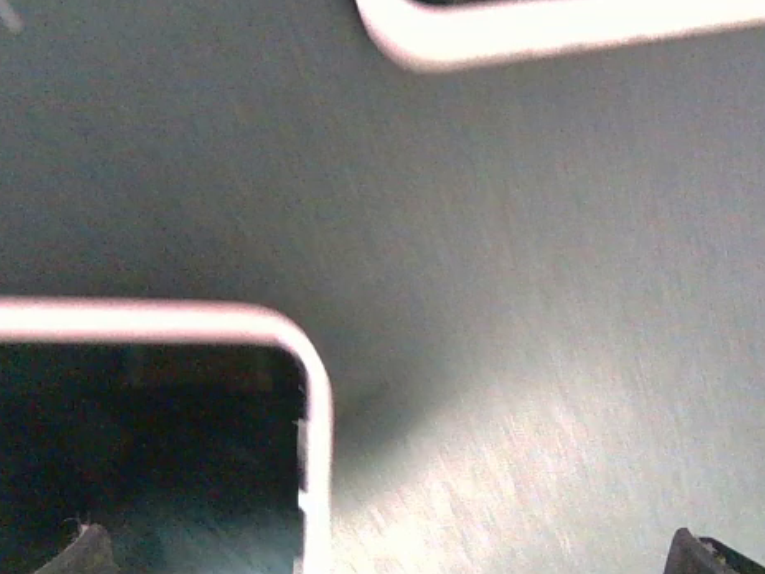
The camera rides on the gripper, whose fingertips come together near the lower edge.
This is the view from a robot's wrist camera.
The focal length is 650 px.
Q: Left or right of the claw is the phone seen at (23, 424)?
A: Aligning the TCP with the phone seen at (23, 424) requires a shift to the left.
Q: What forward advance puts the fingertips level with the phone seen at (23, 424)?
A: Counting only the direction the gripper points, the phone seen at (23, 424) is ahead of the jaw tips by 2.4 cm.
